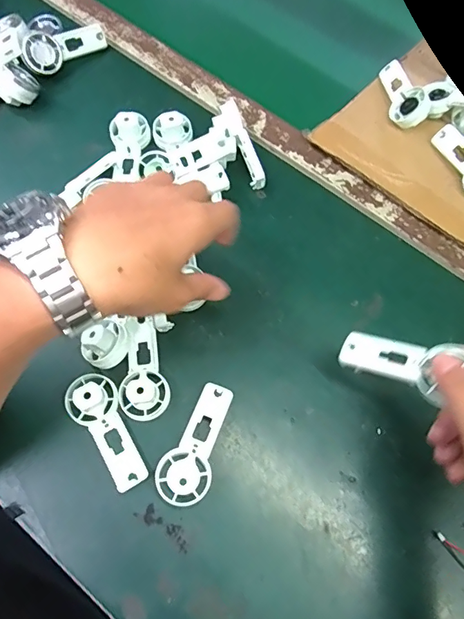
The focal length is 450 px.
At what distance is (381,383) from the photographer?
1.218 ft

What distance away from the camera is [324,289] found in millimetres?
415

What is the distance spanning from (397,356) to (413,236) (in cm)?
17.4

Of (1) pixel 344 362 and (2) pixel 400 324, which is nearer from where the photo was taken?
(1) pixel 344 362

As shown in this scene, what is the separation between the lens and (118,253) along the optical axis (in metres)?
0.243

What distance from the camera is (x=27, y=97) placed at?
1.514ft

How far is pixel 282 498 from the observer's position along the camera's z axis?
345mm

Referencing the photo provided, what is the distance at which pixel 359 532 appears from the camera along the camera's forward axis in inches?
13.27

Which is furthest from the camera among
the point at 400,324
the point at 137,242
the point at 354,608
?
the point at 400,324

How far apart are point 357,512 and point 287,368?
0.405ft

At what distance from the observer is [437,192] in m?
0.450

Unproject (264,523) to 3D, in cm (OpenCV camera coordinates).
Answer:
(2.5, 16.3, 33.9)

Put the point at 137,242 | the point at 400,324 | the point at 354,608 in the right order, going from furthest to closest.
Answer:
the point at 400,324
the point at 354,608
the point at 137,242

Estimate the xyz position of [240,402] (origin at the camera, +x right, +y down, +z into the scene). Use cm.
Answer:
(0.7, 7.8, 37.2)

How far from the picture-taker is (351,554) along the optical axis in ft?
1.087

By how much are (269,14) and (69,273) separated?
2.326 ft

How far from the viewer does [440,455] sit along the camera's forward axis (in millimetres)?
296

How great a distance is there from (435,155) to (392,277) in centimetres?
15.2

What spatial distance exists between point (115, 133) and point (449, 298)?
36.5 cm

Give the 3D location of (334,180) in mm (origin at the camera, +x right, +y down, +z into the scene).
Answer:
(105, -133, 460)

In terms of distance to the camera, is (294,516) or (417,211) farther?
(417,211)

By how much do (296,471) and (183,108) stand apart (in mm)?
373
